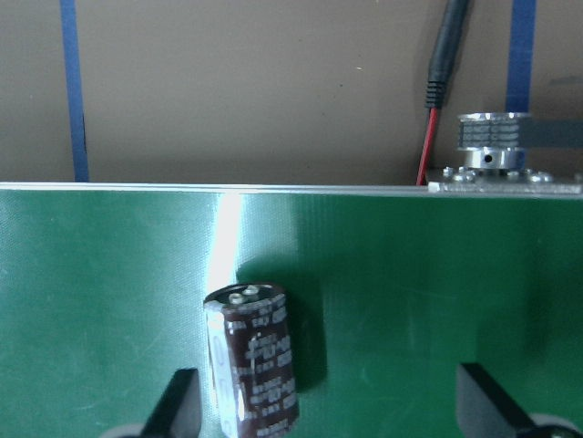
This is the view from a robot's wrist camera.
Q: fingertip offset to the capacitor in gripper frame? I need it in centimeters. Round it. Answer in JSON. Positive means left and down and forward.
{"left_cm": 3, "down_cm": -1, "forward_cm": 0}
